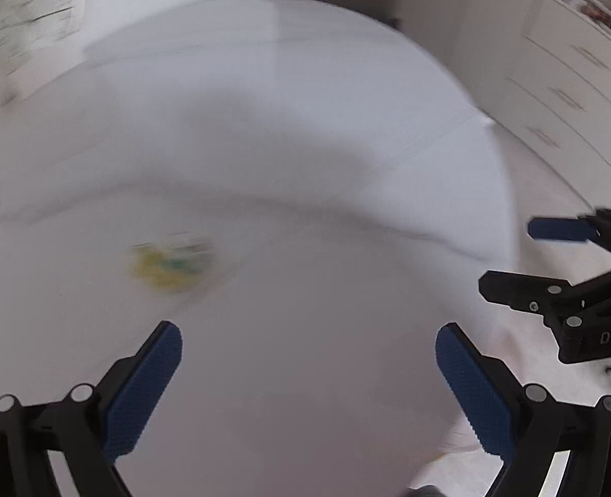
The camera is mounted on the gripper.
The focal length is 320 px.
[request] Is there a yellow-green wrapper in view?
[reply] Yep
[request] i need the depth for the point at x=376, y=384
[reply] About 9.2 in from the camera.
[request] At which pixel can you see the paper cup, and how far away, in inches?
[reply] This photo doesn't show any paper cup.
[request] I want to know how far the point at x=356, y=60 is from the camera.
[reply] Close to 18.5 in.
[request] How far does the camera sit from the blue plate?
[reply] This image doesn't seem to have a blue plate in it.
